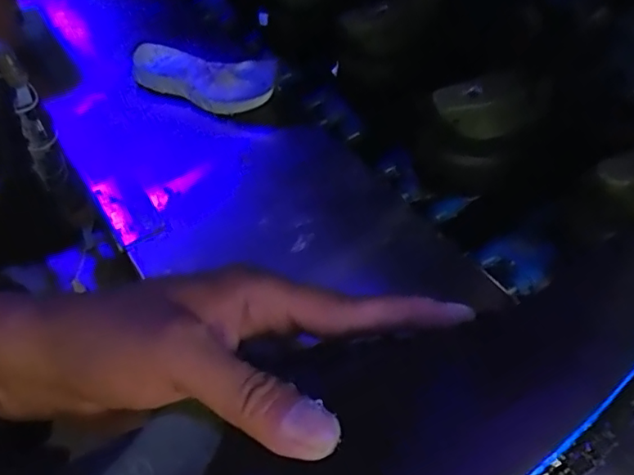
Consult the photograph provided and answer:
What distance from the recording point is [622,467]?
391 millimetres

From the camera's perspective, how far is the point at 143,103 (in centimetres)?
66.5

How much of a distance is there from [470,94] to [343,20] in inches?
6.30

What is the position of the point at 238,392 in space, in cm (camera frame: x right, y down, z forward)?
(-2.7, 5.3, 19.2)

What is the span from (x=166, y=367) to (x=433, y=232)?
0.373m

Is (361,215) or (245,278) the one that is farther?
(361,215)

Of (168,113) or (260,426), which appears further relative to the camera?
(168,113)

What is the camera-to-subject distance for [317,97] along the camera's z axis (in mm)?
683

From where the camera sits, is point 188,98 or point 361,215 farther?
point 188,98

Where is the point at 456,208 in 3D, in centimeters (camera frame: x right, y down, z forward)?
(13.9, -2.9, 57.9)

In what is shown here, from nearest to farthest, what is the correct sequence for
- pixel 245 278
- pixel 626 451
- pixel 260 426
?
pixel 260 426
pixel 245 278
pixel 626 451

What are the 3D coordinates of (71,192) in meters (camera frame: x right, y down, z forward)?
(-0.224, -0.041, 0.508)

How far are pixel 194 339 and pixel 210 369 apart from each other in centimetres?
1.2

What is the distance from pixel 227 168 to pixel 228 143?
42 millimetres

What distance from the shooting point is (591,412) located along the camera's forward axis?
17.5 cm

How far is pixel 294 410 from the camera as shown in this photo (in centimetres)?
19.5

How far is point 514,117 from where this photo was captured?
515mm

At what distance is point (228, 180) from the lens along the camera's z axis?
2.299ft

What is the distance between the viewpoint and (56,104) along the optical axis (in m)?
0.664

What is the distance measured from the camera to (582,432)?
0.173 meters

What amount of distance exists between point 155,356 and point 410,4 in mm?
514

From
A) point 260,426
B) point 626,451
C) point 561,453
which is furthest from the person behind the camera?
point 626,451
